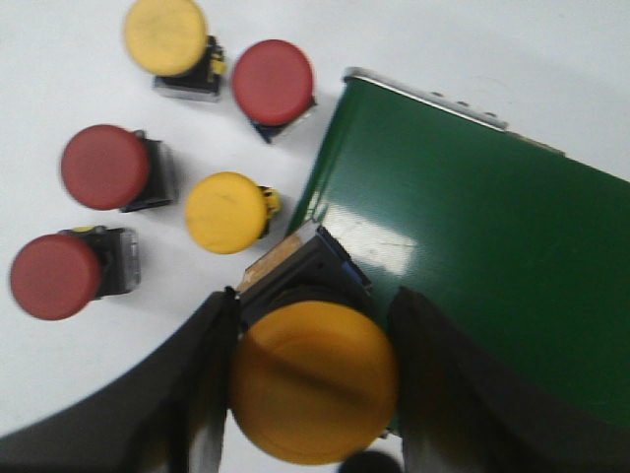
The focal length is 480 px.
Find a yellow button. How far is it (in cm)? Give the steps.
Pixel: (164, 30)
Edge pixels: (125, 37), (206, 37)
Span in pixels = 206 - 125 = 81 px
Real span ~ 3.6 cm
Depth = focal length * real span / span in pixels = 480 * 3.6 / 81 = 21.3 cm
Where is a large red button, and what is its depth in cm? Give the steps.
Pixel: (55, 270)
Edge pixels: (23, 308), (86, 244)
Span in pixels = sqrt((86 - 23)**2 + (308 - 244)**2) = 90 px
Real span ~ 3.8 cm
Depth = focal length * real span / span in pixels = 480 * 3.8 / 90 = 20.3 cm
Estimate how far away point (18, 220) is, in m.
0.287
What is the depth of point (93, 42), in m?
0.289
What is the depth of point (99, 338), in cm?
29.0
